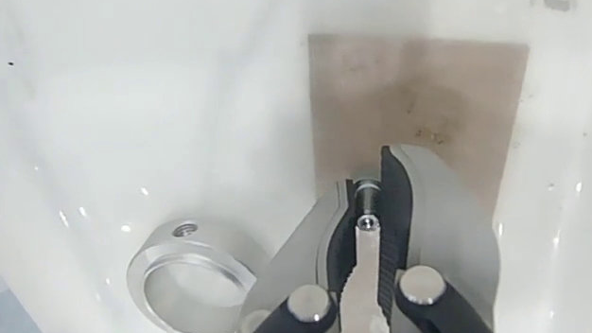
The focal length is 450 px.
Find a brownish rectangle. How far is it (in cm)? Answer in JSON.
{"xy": [447, 96], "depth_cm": 13.1}
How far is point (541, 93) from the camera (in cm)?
13.0
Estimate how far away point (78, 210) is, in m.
0.155
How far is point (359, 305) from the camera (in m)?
0.174
